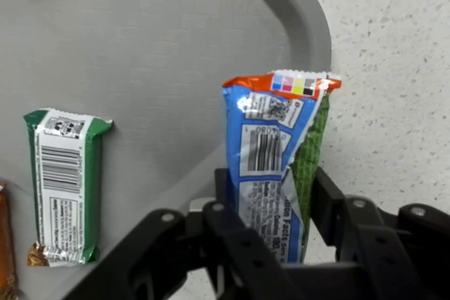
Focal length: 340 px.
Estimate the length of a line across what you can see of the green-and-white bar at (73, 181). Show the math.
Actual size ≈ 11.4 cm
Endpoints: (68, 112), (81, 264)
Apparent size = √((81 − 68)² + (264 − 112)²) = 153 px
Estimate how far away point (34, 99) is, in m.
0.229
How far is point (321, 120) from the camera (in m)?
0.141
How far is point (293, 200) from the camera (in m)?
0.149
